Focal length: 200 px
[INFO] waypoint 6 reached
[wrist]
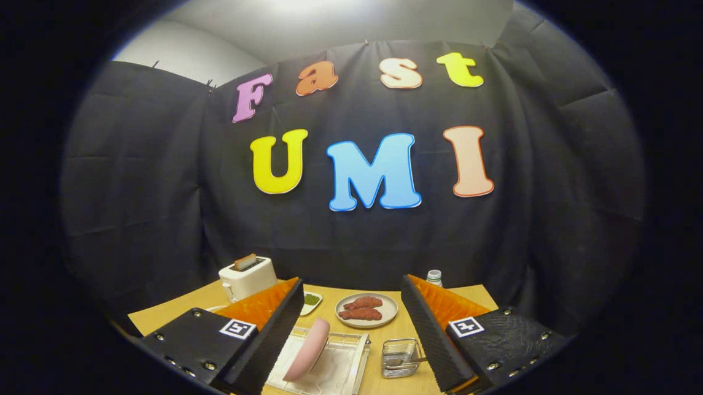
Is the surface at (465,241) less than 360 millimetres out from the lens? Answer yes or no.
no
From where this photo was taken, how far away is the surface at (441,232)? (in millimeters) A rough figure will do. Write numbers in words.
six hundred sixty-eight millimetres
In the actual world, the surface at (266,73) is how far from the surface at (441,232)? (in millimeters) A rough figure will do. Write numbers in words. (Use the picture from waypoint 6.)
one thousand three hundred millimetres
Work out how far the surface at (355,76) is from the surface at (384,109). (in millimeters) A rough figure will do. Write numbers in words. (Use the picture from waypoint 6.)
two hundred sixty millimetres
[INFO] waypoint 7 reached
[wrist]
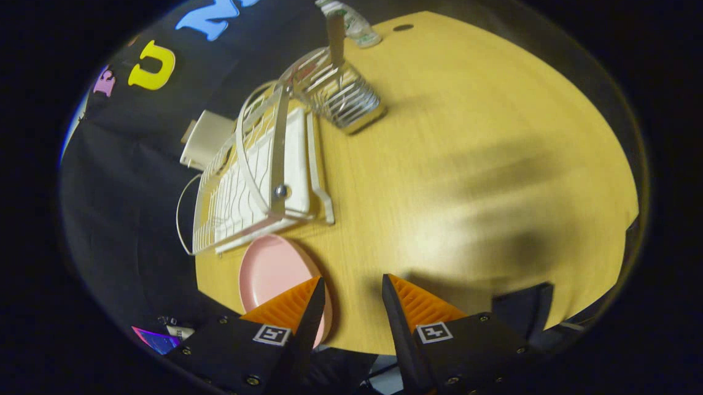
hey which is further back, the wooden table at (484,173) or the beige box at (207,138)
the beige box
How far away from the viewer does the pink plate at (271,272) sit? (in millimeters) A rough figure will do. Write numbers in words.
two hundred seventy-one millimetres
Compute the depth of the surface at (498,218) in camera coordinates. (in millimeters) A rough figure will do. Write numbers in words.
one hundred thirty-nine millimetres
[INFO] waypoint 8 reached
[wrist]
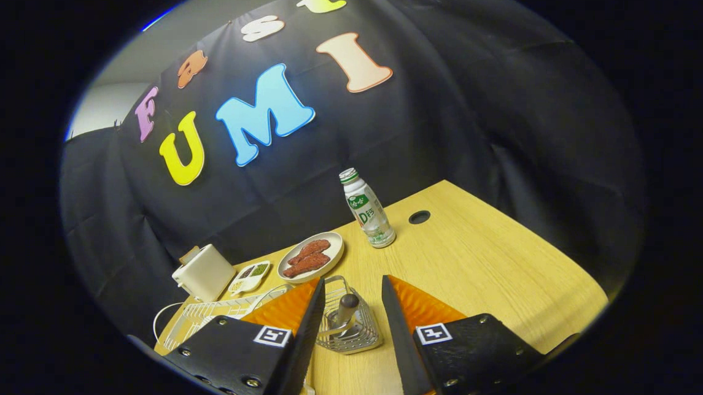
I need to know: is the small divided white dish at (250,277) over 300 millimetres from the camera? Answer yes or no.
yes
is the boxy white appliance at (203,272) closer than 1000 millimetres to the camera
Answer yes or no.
yes
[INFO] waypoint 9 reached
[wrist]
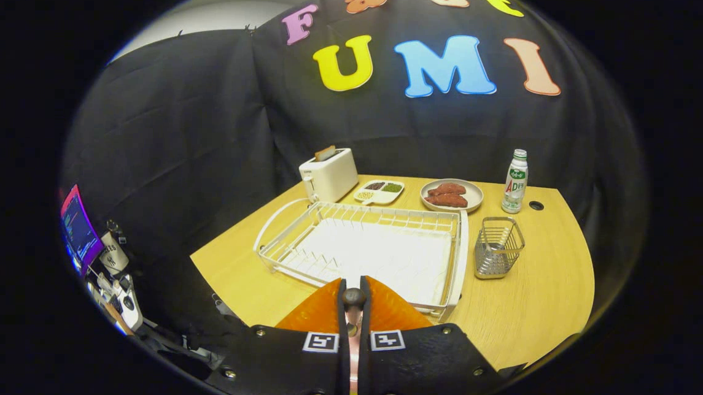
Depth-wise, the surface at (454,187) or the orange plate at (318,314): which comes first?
the orange plate at (318,314)
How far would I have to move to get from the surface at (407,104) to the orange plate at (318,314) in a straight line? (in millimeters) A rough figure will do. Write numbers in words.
eight hundred five millimetres
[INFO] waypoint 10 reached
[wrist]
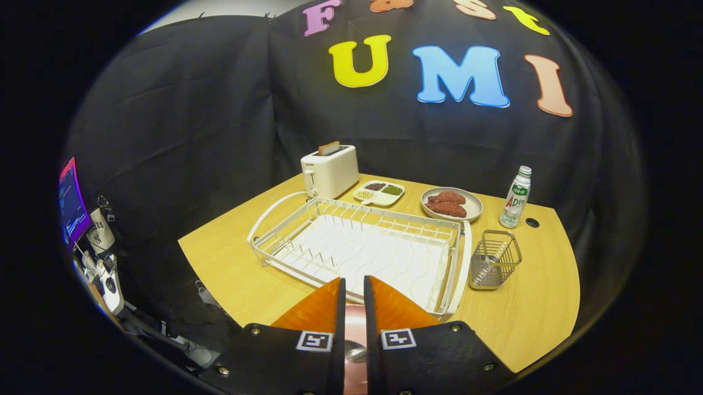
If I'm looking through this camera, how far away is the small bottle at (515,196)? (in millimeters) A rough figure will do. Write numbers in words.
four hundred millimetres
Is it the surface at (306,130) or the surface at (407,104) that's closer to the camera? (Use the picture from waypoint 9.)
the surface at (407,104)
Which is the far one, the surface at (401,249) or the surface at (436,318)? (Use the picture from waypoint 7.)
the surface at (401,249)
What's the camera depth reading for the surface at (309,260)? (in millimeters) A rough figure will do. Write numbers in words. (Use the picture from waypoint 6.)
eight hundred eight millimetres
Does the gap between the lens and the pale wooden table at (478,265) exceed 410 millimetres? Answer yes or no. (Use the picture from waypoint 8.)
no
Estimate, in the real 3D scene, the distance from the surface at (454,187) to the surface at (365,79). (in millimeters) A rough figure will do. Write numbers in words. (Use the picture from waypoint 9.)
six hundred thirteen millimetres
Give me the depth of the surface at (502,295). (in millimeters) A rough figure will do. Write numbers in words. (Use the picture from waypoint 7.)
one hundred sixteen millimetres
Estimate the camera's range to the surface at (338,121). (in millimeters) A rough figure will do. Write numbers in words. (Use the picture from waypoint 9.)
eight hundred sixty-nine millimetres
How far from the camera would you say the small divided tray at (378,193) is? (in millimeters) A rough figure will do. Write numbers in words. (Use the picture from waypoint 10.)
six hundred ninety-two millimetres
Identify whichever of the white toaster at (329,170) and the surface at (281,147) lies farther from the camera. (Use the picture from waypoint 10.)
the surface at (281,147)
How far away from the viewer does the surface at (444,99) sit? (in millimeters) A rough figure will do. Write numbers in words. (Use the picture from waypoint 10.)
six hundred six millimetres
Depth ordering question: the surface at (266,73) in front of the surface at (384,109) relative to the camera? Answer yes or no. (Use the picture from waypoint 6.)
no
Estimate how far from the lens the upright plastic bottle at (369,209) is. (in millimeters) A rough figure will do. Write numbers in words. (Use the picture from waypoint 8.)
three hundred seventy-nine millimetres
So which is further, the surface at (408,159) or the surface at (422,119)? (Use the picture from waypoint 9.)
the surface at (408,159)
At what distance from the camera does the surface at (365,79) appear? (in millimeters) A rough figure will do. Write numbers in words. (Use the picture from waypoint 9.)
seven hundred ten millimetres
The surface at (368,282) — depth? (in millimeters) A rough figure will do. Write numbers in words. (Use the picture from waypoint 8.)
three hundred twenty-seven millimetres
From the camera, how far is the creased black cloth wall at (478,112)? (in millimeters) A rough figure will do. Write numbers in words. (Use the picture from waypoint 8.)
five hundred twelve millimetres
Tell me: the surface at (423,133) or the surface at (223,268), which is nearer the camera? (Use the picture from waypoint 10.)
the surface at (223,268)
